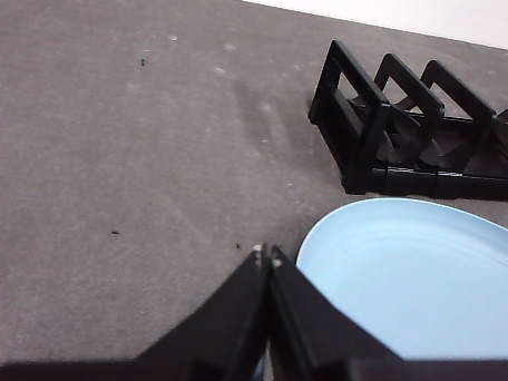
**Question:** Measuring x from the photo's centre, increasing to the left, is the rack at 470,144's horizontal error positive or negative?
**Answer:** Negative

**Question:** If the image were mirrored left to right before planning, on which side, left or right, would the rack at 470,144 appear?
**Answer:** Left

